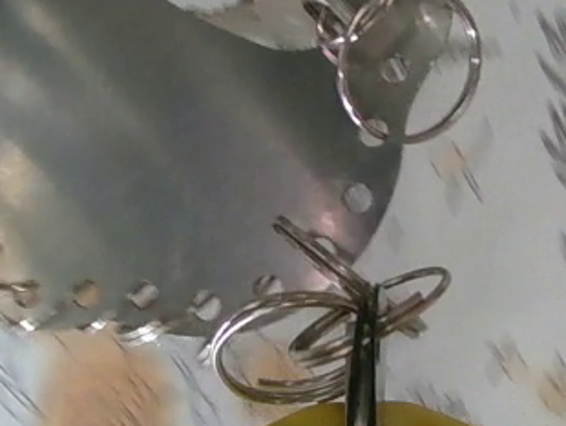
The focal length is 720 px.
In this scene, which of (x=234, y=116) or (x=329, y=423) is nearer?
(x=329, y=423)

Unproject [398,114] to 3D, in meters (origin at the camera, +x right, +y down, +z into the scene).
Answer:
(0.027, -0.023, 0.163)

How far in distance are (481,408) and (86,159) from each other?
10.8 cm

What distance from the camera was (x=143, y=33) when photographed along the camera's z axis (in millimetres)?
156

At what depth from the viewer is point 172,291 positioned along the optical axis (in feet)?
0.527

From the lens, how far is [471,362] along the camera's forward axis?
17.0 cm

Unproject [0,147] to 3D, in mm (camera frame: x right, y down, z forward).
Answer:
(-59, -14, 156)

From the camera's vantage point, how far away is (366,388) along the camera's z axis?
0.080 m

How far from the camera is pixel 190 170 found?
0.158 meters

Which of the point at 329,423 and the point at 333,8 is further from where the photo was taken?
the point at 333,8

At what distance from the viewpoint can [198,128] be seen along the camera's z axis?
0.158 meters

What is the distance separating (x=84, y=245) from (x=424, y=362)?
82 millimetres

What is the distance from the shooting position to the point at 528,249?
0.170m

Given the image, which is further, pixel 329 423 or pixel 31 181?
pixel 31 181

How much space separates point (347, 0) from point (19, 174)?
8.1 centimetres

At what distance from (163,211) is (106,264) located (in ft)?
0.054

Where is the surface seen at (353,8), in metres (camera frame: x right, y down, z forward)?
(0.016, -0.046, 0.157)

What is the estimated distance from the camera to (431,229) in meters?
0.168

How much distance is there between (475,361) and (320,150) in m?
0.063

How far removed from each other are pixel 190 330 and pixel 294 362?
2.4cm

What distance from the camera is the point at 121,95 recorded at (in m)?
0.156
